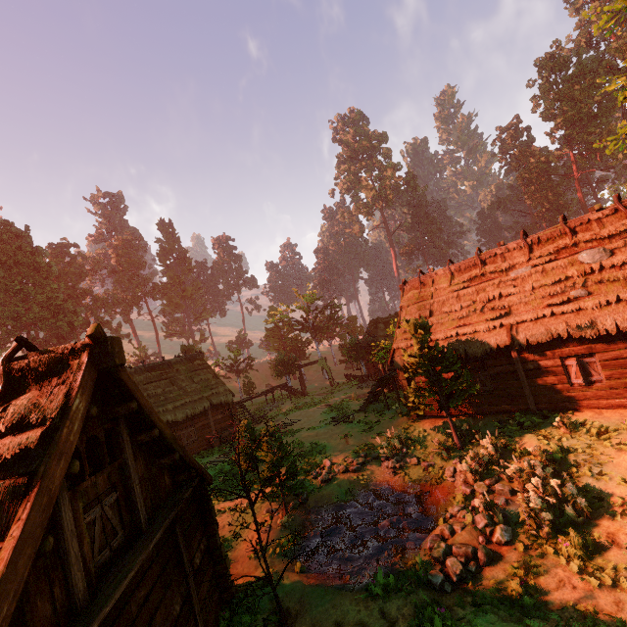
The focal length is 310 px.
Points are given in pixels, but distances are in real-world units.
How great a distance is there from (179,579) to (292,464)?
6514mm

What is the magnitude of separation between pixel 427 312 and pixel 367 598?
13.5m

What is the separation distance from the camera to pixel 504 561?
8117mm

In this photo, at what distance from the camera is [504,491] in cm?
1057

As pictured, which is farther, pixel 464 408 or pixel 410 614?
pixel 464 408

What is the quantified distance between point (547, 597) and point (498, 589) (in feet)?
3.20

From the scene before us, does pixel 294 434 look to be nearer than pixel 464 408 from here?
No

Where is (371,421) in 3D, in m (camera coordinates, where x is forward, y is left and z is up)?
(19.53, -3.63, -6.74)

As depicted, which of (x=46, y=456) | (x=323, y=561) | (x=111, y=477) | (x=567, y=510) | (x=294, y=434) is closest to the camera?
(x=46, y=456)

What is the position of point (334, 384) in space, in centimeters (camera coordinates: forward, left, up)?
(3912, -263, -886)

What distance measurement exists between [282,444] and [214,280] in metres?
61.6

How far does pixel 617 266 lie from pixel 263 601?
1722 cm

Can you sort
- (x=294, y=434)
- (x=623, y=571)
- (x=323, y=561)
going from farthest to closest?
(x=294, y=434), (x=323, y=561), (x=623, y=571)

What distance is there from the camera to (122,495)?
6.50m

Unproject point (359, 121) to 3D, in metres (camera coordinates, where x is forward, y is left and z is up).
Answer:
(75.12, -10.92, 45.90)

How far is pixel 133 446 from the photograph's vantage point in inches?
290

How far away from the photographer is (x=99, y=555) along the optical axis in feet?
17.9

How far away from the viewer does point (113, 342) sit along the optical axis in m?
6.02

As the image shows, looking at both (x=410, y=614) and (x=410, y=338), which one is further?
(x=410, y=338)

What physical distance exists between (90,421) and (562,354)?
16.1 metres

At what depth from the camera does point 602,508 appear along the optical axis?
8.53 metres

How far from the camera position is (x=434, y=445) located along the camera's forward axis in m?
15.0

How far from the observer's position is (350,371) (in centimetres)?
4959
